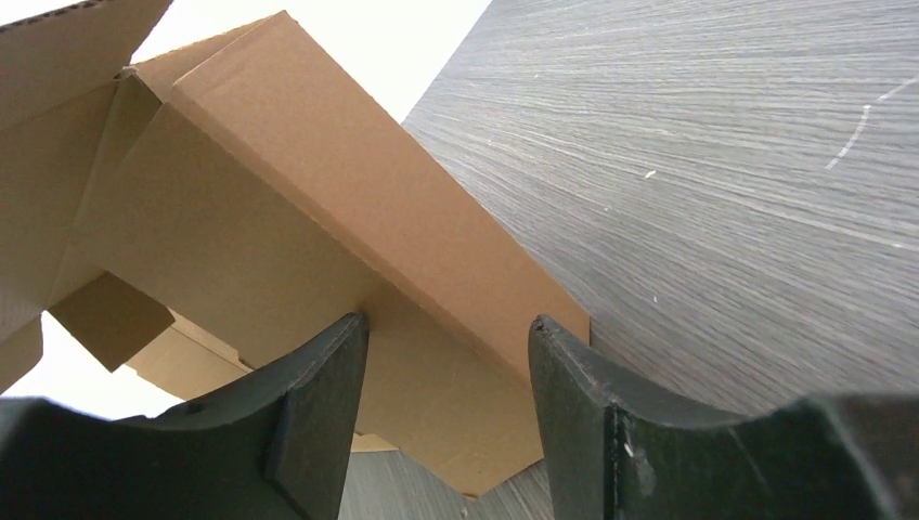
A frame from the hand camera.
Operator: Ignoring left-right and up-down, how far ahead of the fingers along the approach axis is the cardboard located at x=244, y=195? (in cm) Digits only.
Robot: 1.2
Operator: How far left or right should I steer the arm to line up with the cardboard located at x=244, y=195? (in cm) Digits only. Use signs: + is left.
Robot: 5.3
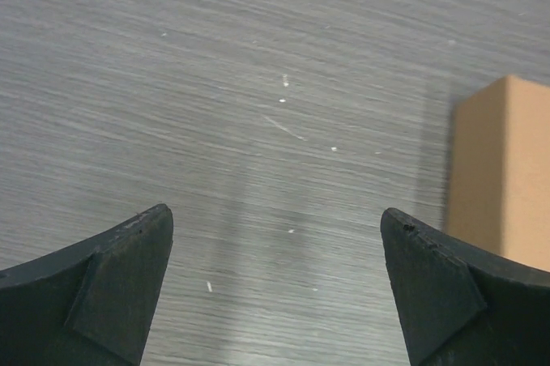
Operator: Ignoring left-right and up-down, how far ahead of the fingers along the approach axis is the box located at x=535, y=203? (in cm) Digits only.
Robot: 4.8
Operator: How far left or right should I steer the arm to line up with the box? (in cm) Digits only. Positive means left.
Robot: -16.8
